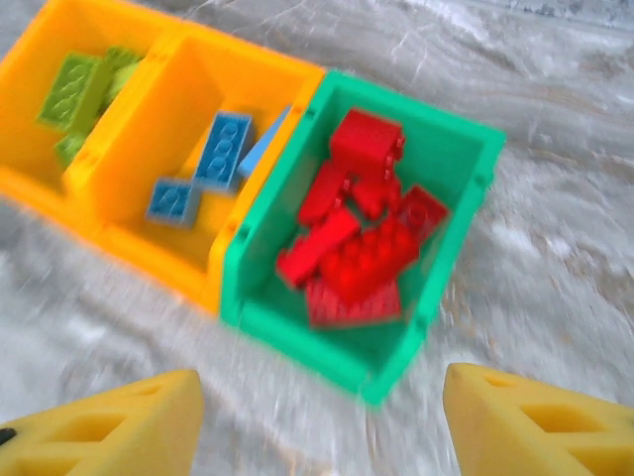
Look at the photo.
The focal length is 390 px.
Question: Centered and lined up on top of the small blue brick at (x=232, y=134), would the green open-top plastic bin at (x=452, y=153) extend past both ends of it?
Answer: yes

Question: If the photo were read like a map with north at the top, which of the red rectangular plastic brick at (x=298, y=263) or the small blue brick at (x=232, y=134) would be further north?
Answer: the small blue brick

